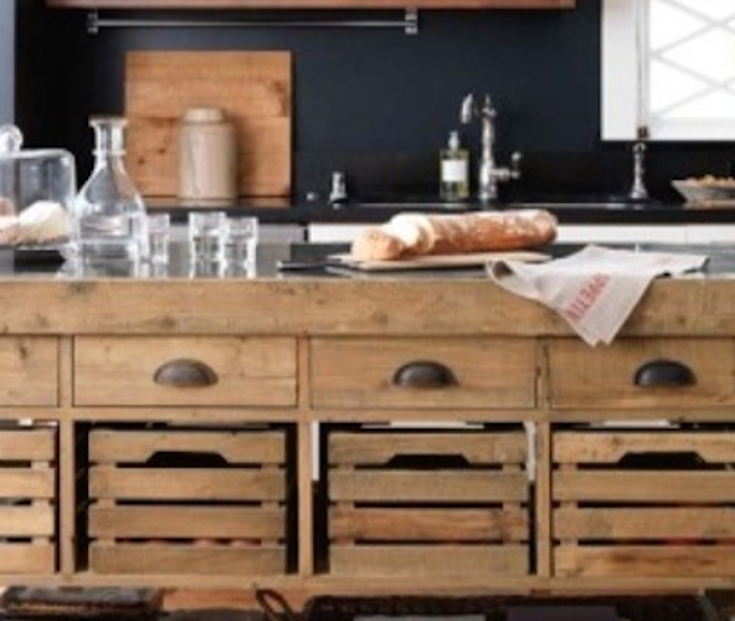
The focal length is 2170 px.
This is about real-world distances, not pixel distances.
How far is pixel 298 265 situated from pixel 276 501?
1.41 feet

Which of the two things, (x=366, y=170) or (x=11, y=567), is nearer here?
(x=11, y=567)

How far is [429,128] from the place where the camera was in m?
6.87

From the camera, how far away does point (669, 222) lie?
19.8ft

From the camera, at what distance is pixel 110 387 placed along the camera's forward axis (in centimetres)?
375

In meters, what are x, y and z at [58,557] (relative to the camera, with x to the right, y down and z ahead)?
(-0.54, 0.43, 3.78)

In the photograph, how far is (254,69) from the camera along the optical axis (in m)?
6.86

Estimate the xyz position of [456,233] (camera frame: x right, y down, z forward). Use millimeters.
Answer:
(163, -142, 3974)

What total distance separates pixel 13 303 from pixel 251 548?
0.59 m

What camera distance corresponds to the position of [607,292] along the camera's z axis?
3.71 metres

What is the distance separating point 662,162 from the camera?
6802 millimetres

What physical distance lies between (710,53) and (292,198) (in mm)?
1379

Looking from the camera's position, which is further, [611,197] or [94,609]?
[611,197]

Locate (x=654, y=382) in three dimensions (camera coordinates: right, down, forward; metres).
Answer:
(0.49, 0.12, 3.73)

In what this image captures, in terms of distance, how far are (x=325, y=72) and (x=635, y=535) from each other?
3.36 m

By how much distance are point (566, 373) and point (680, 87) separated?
3.22 metres

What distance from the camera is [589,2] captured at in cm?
677

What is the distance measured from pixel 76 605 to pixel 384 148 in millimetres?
2918

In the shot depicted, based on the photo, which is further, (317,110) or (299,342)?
(317,110)

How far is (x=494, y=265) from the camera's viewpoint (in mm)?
3745

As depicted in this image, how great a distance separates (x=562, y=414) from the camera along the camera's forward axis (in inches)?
147
